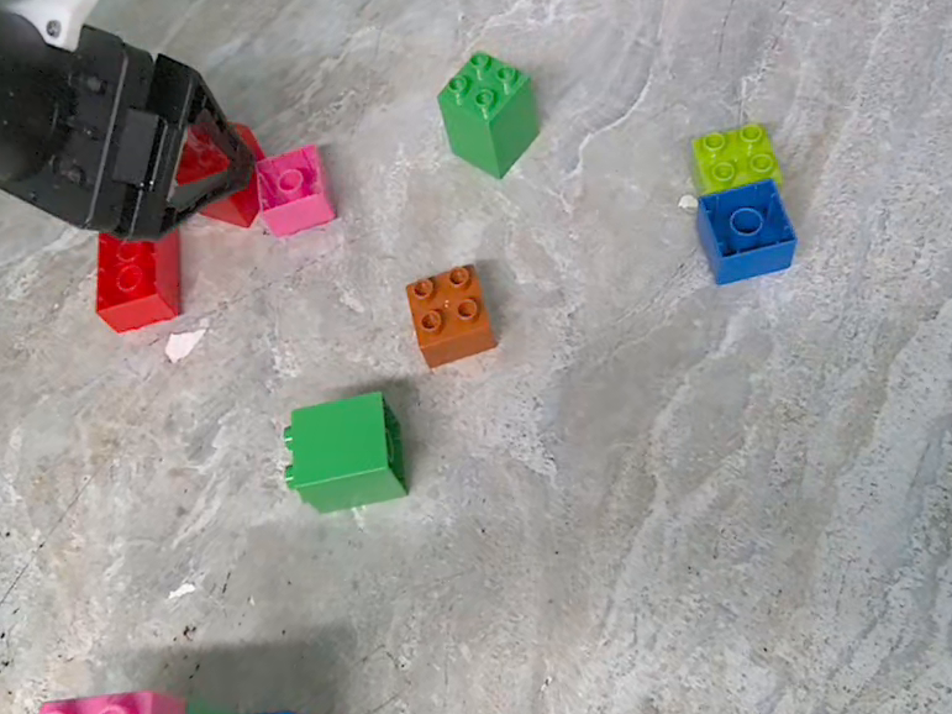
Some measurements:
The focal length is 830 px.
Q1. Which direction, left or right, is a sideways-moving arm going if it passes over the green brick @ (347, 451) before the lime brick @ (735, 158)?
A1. Right

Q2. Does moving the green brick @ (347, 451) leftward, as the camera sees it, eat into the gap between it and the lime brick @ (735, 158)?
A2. No

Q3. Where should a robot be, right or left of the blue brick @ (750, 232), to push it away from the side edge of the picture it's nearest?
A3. Right

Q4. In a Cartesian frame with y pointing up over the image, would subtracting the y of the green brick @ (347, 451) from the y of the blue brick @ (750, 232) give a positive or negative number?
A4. Positive

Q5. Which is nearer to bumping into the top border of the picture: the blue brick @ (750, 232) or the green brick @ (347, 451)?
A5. The blue brick

